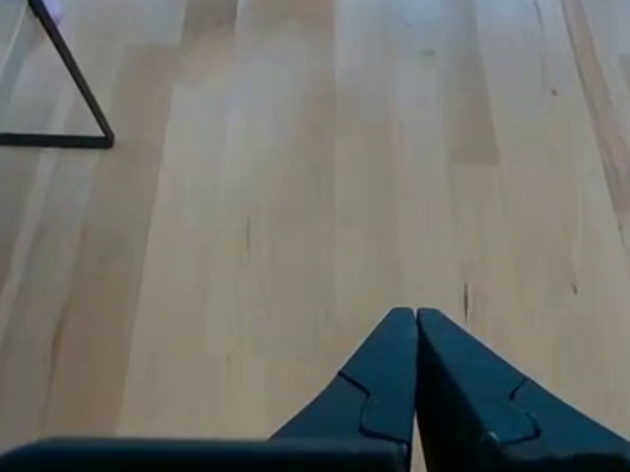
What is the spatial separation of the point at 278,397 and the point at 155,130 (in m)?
0.244

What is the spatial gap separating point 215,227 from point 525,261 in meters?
0.243

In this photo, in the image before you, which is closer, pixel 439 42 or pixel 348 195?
pixel 348 195

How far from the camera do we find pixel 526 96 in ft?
1.611

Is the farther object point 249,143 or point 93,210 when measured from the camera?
point 249,143

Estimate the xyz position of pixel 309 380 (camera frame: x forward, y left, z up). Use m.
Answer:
(0.376, 0.003, -0.100)

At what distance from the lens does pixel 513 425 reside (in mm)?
59

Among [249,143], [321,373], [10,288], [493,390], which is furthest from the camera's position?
[249,143]

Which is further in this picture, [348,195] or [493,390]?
[348,195]

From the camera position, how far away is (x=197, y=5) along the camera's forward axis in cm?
53.1

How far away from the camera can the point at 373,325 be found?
1.292ft

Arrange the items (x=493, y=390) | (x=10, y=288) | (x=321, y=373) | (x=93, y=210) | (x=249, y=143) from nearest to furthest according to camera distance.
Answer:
(x=493, y=390) < (x=321, y=373) < (x=10, y=288) < (x=93, y=210) < (x=249, y=143)

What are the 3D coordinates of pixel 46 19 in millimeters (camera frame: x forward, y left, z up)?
(339, 159, 129)

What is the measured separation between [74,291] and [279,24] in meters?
0.302

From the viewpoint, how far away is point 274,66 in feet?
1.640

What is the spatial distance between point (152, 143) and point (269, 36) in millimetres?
154

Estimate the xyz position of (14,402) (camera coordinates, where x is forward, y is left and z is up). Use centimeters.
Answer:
(36.9, 19.4, -10.8)

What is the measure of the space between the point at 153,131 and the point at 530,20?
0.382 meters

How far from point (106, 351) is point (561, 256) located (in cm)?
34.7

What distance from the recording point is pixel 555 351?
15.18 inches

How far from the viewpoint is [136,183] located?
1.452 feet

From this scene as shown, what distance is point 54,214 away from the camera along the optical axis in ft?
1.411

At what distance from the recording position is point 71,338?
38.8 centimetres
